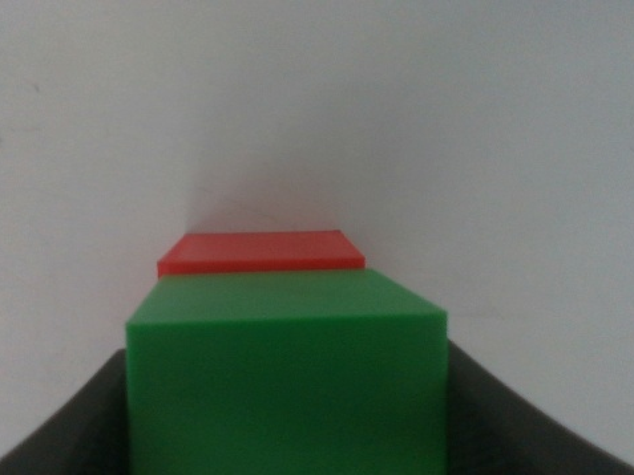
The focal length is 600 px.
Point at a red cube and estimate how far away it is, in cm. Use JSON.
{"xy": [258, 250], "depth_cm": 16.2}
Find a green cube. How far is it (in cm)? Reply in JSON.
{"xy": [289, 385], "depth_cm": 8.9}
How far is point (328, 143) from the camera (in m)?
0.187
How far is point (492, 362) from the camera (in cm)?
19.6
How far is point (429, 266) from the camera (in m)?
0.192
